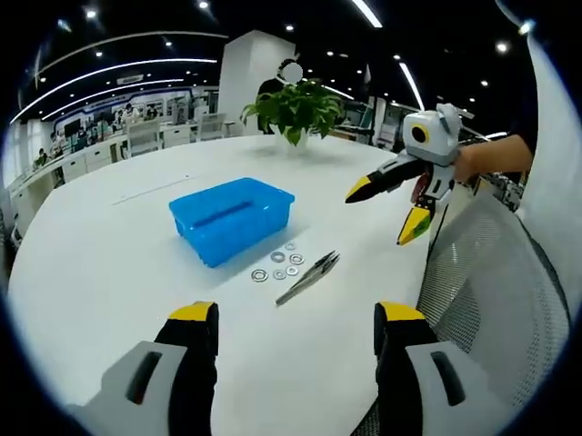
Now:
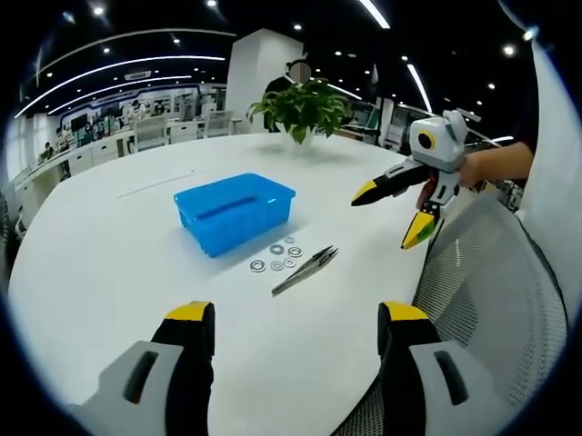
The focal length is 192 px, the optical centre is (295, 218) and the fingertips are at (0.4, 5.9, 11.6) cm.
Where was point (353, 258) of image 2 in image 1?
[353, 261]
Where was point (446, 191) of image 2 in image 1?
[441, 185]
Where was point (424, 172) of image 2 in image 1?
[418, 166]
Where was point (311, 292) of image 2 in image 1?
[314, 300]
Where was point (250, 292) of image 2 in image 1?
[252, 302]
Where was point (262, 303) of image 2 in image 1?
[264, 313]
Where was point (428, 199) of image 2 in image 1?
[423, 193]
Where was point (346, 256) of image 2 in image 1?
[347, 260]
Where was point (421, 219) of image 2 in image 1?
[417, 214]
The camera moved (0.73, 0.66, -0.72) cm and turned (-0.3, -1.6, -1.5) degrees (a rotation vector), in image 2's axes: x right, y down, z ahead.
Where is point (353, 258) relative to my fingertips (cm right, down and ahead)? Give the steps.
In image 1: (353, 261)
Lens distortion: small
Without the rotation = (353, 261) rotated by (0.3, 1.6, 1.5) degrees = (358, 262)
Disparity in x = 358 − 353 = 5 px, too small to triangulate
Depth ≈ 26.5 cm
Right of the camera ≈ 8.4 cm
Down from the camera ≈ 5.8 cm
From the fingertips = (right, down, depth) − fingertips = (8.4, 5.8, 26.5) − (0.4, 5.9, 11.6) = (8.0, -0.1, 14.9) cm
Would closing now pinch that exact spot? no
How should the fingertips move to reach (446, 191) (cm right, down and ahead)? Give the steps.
In image 1: (441, 185)
Lens distortion: too large to triangulate
Depth ≈ 18.6 cm
Right of the camera ≈ 19.1 cm
Down from the camera ≈ -3.4 cm
From the fingertips = (right, down, depth) − fingertips = (19.1, -3.4, 18.6) − (0.4, 5.9, 11.6) = (18.7, -9.3, 7.0) cm
Would closing now pinch that exact spot? no
